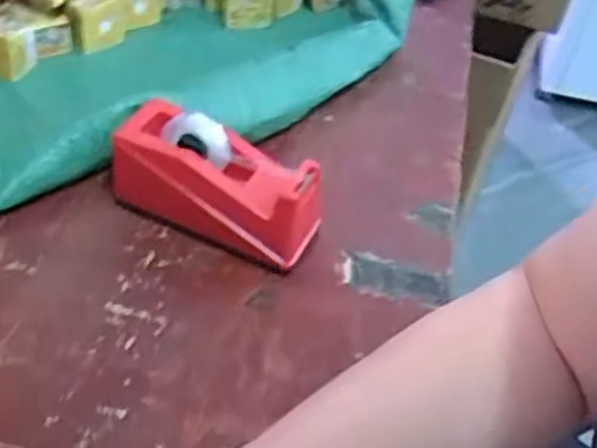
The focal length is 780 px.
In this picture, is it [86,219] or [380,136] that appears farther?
[380,136]

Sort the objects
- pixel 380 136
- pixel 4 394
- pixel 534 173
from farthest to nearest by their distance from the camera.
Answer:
1. pixel 534 173
2. pixel 380 136
3. pixel 4 394

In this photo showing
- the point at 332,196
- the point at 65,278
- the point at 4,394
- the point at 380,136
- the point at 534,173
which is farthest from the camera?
the point at 534,173

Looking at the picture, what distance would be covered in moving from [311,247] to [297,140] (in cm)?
11.8

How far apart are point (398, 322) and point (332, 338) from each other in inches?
1.83

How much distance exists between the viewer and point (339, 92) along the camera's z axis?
27.11 inches

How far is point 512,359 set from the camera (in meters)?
0.364

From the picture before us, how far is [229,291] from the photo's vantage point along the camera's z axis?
52.8 centimetres

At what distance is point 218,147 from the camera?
0.531 meters

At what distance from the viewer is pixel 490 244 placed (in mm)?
1536

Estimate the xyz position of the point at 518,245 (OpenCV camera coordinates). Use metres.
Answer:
(0.417, 0.040, 1.551)

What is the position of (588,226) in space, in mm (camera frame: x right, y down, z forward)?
(135, 0, 385)

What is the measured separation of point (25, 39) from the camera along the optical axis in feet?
2.228

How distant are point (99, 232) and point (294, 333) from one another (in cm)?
15.9

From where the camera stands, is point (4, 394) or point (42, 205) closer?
point (4, 394)

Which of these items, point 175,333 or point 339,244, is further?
point 339,244

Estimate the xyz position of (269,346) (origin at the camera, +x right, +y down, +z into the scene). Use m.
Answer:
(-0.019, 0.078, 0.506)

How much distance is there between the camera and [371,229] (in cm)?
58.9

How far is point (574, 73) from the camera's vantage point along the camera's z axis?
1655 mm

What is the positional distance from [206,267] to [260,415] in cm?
11.8

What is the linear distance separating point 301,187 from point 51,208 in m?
0.189

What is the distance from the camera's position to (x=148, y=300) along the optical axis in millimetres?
515

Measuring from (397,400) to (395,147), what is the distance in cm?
33.1
